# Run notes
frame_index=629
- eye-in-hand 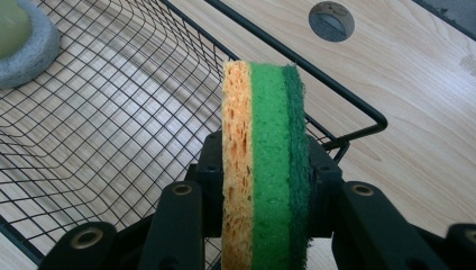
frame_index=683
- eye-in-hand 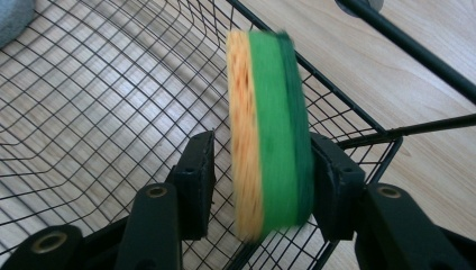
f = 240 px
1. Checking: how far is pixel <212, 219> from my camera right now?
In this image, the depth of pixel <212, 219> is roughly 16.6 centimetres.
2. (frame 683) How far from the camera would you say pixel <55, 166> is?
Looking through the camera, pixel <55, 166> is about 16.1 centimetres away.
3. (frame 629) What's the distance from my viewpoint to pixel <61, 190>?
The range from the camera to pixel <61, 190> is 19.1 centimetres.
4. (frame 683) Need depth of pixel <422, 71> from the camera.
The range from the camera to pixel <422, 71> is 21.3 centimetres.
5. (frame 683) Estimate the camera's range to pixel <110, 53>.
The z-distance from the camera to pixel <110, 53> is 18.0 centimetres.
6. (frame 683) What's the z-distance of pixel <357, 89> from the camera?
The estimated depth of pixel <357, 89> from the camera is 20.1 centimetres.
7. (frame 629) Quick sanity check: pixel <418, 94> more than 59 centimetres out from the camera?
no
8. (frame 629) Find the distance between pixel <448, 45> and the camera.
From the lens, pixel <448, 45> is about 25.9 centimetres away.
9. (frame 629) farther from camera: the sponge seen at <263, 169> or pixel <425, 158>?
Of the sponge seen at <263, 169> and pixel <425, 158>, the more remote from the camera is pixel <425, 158>.
